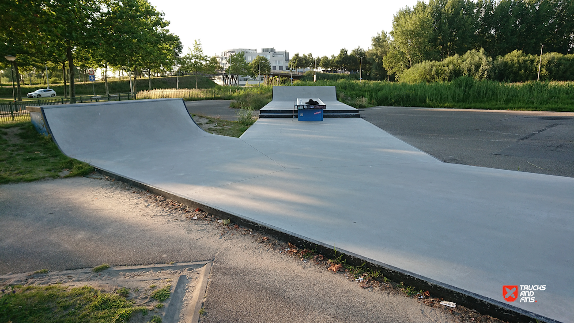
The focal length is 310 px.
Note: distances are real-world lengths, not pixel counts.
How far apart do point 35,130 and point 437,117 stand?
588 inches

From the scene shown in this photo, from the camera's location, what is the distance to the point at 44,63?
100.0ft

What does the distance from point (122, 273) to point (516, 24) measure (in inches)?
3052

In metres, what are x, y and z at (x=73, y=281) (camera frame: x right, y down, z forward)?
(-1.75, 0.98, 2.52)

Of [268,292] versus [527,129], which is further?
[527,129]

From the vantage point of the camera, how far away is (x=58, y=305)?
7.10ft

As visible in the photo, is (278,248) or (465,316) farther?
(278,248)

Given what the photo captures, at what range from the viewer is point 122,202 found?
4.38m

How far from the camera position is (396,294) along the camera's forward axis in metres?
2.39

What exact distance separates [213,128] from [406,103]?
15.5 metres

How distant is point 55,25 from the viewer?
48.3 feet

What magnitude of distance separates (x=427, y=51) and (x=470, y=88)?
41.7 meters

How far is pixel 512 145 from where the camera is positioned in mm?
7867

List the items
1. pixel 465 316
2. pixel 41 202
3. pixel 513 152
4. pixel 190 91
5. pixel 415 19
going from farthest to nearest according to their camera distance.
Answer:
pixel 415 19 > pixel 190 91 > pixel 513 152 > pixel 41 202 > pixel 465 316

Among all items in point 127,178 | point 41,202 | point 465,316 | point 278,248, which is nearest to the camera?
point 465,316

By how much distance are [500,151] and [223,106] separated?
1703 cm

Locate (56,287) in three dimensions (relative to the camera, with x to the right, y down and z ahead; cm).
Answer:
(-179, 98, 240)

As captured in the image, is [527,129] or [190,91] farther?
[190,91]

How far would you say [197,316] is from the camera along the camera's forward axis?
2150 millimetres

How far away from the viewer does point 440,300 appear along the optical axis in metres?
2.30

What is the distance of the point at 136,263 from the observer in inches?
111

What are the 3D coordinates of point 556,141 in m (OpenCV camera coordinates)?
(7.24, -0.55, 8.28)

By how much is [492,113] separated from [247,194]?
53.5 feet
